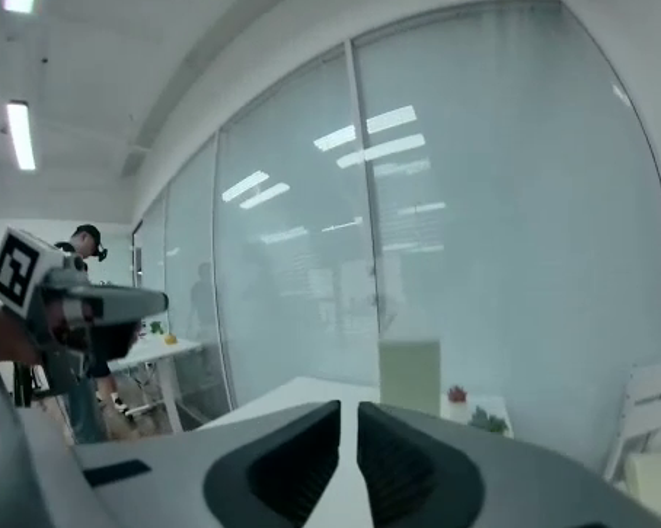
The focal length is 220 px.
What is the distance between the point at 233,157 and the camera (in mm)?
1369

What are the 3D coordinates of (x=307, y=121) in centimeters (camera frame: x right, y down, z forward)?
(-12.6, -73.8, 105.7)

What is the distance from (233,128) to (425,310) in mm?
1672

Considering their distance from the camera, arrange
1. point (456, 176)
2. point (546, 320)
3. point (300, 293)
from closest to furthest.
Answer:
point (546, 320) → point (456, 176) → point (300, 293)

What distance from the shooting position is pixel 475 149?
65.1cm

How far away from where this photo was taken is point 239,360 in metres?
1.23

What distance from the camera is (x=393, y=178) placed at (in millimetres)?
811

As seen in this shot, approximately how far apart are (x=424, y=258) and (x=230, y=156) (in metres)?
1.39

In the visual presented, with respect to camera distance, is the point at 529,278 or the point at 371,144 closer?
the point at 529,278

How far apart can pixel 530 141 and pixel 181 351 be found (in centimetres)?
205.7

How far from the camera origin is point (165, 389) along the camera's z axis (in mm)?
1144

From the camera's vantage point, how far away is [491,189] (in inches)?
24.47

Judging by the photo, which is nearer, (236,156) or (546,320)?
(546,320)

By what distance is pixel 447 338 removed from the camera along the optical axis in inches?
26.20

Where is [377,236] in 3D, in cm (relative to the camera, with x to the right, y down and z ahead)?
(18.0, -10.8, 83.2)

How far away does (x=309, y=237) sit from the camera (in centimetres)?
99.7

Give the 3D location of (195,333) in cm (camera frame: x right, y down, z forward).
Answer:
(-104.9, 51.2, 152.2)

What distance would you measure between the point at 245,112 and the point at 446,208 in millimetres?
1464

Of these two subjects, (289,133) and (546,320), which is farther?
(289,133)

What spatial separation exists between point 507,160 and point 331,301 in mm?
859

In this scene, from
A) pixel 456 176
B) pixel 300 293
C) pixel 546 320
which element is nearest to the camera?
pixel 546 320

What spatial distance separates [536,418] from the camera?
450 mm

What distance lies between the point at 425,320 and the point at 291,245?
68.2cm
